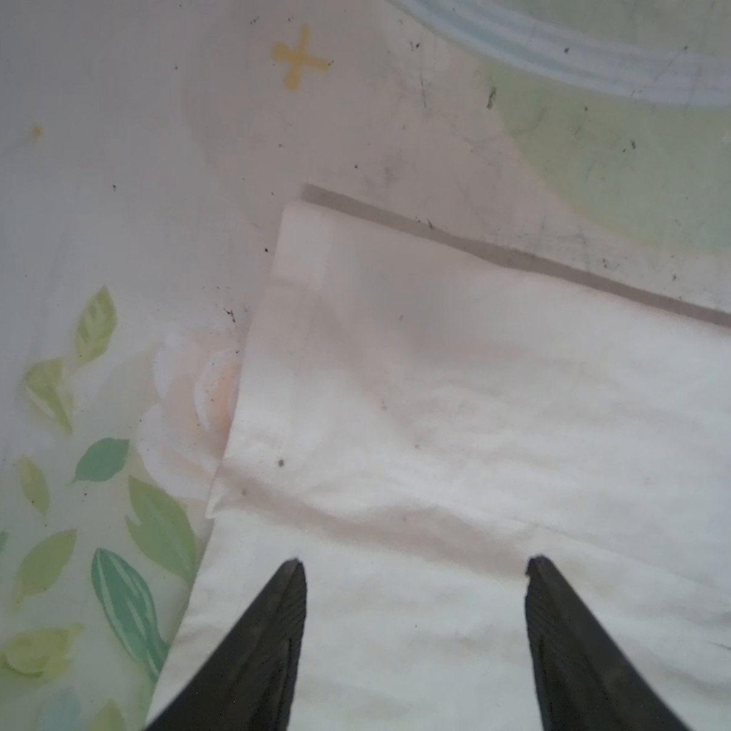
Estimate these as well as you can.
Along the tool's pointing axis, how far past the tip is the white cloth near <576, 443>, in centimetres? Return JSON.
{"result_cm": 7.2}
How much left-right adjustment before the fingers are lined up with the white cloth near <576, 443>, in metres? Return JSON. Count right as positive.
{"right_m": 0.066}
